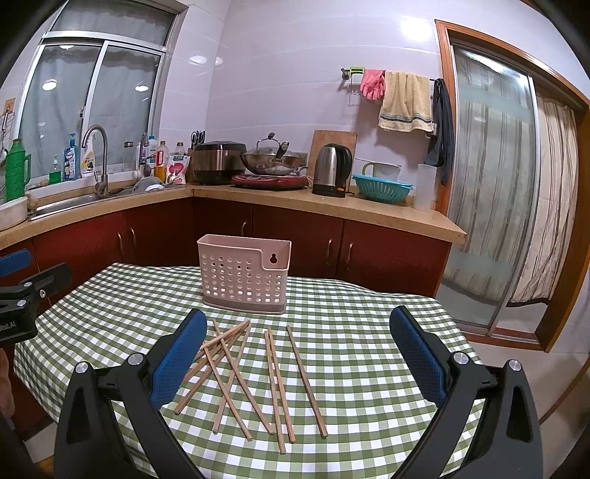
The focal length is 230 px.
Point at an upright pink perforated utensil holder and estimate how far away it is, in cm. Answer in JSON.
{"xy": [243, 273], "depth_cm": 42.9}
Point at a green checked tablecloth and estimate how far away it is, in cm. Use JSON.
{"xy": [350, 331], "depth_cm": 42.3}
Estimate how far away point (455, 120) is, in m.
0.835
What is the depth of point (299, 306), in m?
0.500
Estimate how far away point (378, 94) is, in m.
0.914
